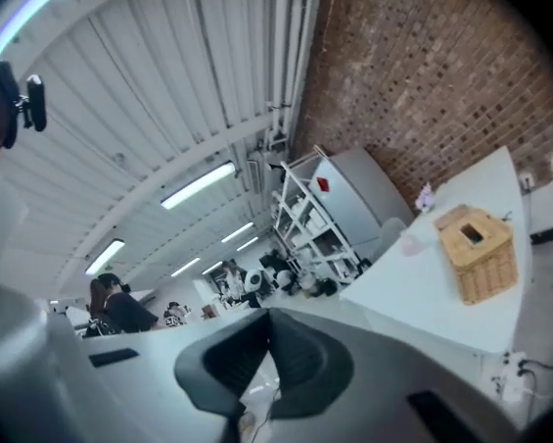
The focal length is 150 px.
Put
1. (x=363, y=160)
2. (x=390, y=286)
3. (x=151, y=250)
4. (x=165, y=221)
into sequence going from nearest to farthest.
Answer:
1. (x=390, y=286)
2. (x=363, y=160)
3. (x=165, y=221)
4. (x=151, y=250)

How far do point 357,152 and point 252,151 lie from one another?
1970 mm

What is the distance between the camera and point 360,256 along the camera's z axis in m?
1.514

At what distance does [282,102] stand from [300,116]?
0.405 meters

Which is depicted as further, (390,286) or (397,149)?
(397,149)

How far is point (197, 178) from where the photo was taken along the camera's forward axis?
6.342 feet

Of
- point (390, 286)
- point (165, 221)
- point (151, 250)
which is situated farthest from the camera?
point (151, 250)

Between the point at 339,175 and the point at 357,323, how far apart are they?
57.82 inches

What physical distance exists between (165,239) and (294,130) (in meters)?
3.763

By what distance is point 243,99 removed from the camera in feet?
5.560

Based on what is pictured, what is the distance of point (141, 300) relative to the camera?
3.679 m

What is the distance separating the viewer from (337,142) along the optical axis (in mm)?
1743

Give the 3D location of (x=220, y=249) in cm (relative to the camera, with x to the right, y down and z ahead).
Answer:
(-186.4, 91.9, 468.6)

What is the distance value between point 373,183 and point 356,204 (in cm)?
29.1

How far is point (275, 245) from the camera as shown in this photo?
5.320 m

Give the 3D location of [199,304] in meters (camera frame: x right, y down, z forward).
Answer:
(-2.539, 2.687, 4.065)

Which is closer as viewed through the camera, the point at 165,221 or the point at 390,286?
the point at 390,286

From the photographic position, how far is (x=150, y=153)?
1.476 m

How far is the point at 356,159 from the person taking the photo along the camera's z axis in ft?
4.371

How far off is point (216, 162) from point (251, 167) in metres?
0.625

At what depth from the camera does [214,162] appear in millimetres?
2356

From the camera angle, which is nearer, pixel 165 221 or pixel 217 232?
pixel 165 221

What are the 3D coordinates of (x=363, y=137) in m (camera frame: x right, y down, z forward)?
(0.938, -0.916, 1.385)
